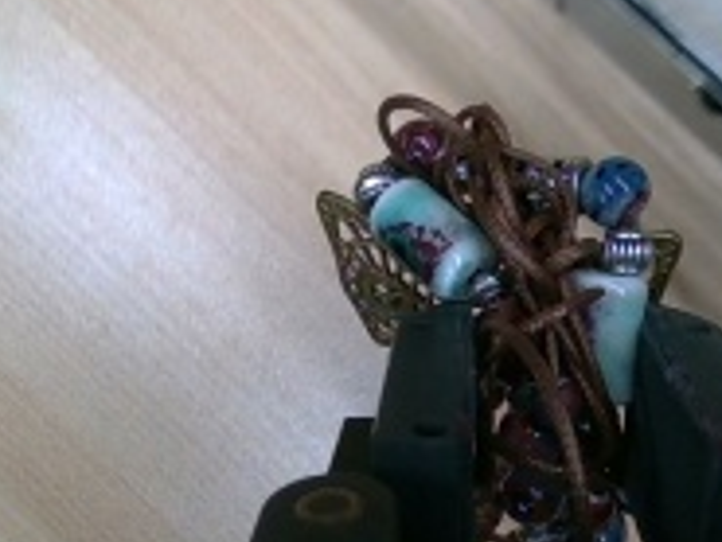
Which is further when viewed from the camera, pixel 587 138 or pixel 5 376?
pixel 5 376

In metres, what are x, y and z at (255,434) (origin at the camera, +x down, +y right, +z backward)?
(0.034, -0.021, -0.176)

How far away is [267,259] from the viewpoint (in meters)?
0.17

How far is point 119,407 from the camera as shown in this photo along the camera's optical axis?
18.1cm

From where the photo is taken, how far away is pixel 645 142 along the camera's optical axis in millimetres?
160

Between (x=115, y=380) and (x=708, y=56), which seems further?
(x=115, y=380)

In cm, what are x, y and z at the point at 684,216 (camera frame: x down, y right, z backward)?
(-1.1, 6.3, -15.9)

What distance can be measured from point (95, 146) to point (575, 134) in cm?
9.5

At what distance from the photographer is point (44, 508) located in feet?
0.60

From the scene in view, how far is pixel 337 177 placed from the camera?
6.76 inches

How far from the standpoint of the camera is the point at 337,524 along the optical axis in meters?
0.07

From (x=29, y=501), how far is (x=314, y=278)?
0.251 ft

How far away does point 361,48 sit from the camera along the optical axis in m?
0.17

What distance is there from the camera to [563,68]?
0.535ft

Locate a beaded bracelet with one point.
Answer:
(517,274)

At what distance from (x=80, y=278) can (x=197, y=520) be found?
55mm

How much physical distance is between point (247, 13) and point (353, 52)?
0.02 metres
